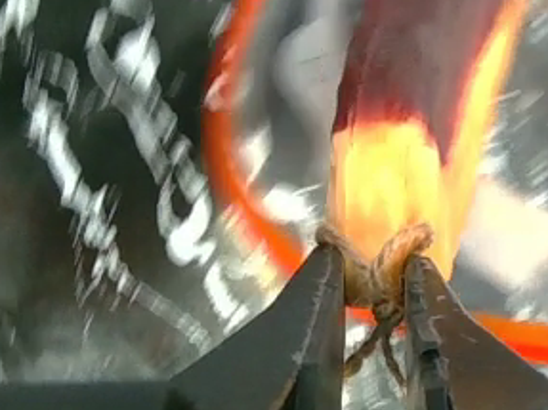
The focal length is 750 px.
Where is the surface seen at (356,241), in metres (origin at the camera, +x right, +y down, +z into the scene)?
(0.016, 0.007, 0.138)

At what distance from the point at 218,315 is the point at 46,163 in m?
0.091

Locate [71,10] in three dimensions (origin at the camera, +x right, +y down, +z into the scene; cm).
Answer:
(-7.9, -7.8, 30.8)

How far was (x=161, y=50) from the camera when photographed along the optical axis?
1.060 ft

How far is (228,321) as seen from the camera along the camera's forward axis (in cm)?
31.9

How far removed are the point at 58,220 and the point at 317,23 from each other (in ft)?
0.507

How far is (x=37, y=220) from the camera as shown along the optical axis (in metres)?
0.290

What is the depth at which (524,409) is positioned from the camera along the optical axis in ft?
0.242

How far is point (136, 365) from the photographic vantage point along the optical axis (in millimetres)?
299

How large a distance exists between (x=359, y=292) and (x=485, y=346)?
0.149 feet

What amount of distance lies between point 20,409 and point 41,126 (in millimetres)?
272

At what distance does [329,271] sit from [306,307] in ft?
0.068

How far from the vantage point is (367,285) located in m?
0.138

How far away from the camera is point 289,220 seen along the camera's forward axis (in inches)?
13.38

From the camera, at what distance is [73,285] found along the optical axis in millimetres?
293

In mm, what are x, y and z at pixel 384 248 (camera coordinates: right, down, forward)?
(21, 8, 137)

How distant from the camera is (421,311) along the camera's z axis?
11.1 centimetres
